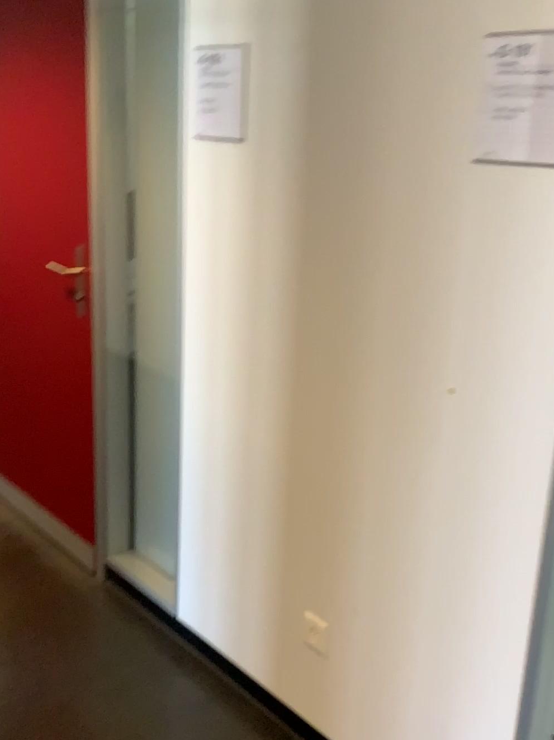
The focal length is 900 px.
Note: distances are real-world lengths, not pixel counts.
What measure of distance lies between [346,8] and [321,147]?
0.93ft

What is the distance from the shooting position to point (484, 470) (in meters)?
1.73

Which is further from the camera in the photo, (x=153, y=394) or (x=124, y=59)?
(x=153, y=394)

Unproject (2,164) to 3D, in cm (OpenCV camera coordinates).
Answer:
(-102, -76, 345)

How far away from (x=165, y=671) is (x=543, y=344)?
1.55 metres

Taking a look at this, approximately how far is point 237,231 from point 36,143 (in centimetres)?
123

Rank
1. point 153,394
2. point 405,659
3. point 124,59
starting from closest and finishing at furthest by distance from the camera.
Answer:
point 405,659 → point 124,59 → point 153,394

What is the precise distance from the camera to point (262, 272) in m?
2.23

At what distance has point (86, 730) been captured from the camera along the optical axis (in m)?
2.28

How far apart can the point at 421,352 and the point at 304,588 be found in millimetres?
760

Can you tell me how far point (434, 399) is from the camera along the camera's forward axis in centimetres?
181

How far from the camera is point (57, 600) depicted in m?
2.90

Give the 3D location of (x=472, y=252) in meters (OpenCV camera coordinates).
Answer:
(0.37, -0.22, 1.69)

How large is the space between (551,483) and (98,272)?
1745 mm

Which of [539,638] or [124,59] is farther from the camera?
[124,59]

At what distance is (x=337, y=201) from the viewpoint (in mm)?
1981

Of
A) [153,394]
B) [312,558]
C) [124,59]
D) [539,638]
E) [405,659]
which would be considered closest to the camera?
[539,638]

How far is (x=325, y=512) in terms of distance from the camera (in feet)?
7.04

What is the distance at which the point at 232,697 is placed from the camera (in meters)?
2.45

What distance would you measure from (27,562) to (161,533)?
507 millimetres

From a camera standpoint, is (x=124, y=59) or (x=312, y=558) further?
(x=124, y=59)

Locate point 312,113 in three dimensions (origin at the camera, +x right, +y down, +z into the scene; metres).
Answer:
(0.08, -0.56, 2.02)

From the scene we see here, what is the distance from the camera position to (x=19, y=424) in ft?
11.9
